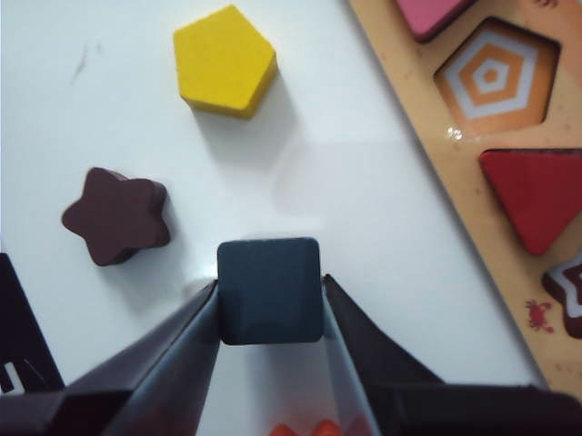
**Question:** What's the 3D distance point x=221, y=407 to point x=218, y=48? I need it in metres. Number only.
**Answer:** 0.13

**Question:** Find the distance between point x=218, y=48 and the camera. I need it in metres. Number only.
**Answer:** 0.14

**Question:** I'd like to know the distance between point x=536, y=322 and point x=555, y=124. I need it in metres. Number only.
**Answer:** 0.06

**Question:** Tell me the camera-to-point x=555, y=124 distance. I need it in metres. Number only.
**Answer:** 0.13

